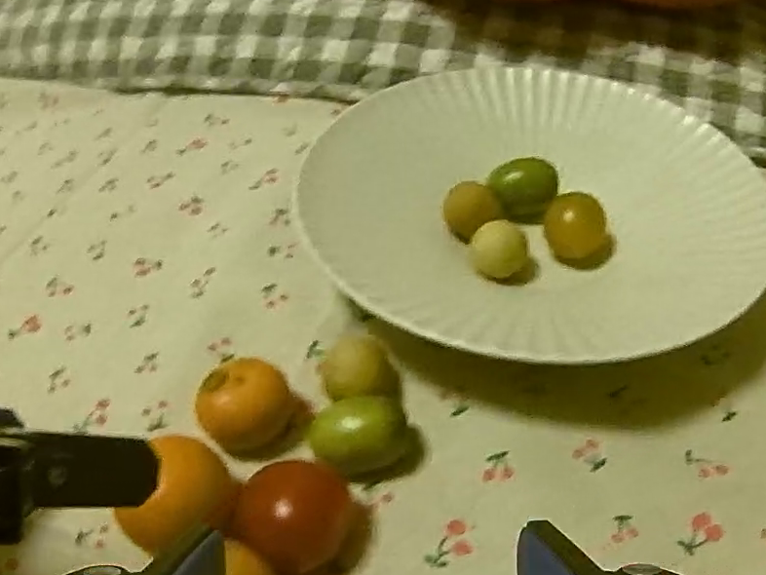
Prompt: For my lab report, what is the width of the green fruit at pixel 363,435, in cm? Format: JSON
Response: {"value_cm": 3.3}

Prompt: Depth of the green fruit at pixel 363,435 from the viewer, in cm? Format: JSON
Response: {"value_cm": 24.0}

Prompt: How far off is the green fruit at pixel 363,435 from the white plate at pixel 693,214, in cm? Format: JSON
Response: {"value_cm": 18.3}

